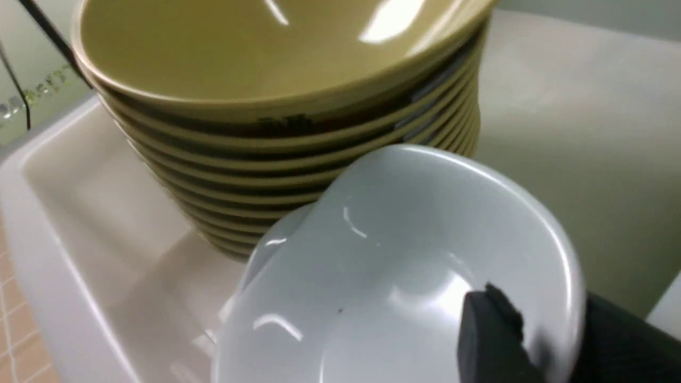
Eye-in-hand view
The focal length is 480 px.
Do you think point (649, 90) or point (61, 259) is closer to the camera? Point (61, 259), I think.
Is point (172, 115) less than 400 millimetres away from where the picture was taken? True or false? true
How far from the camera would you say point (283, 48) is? It's about 371 millimetres away.
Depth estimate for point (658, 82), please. 408 millimetres from the camera.
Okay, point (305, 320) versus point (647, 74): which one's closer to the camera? Point (305, 320) is closer.
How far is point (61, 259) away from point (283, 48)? Approximately 211 millimetres.
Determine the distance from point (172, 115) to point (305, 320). roughly 113 millimetres
